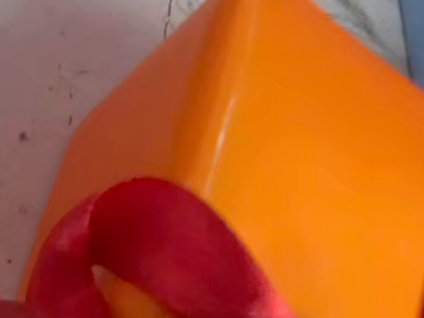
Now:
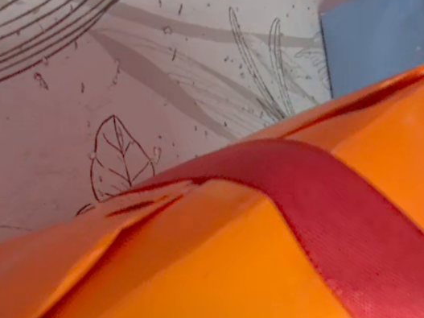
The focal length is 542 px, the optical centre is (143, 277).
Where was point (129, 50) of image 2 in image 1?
out of view
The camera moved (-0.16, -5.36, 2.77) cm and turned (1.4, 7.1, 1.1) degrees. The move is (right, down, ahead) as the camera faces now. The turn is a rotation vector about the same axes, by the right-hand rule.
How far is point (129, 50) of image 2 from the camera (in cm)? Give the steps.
In image 1: out of view, so can't triangulate
Depth ≈ 21.8 cm
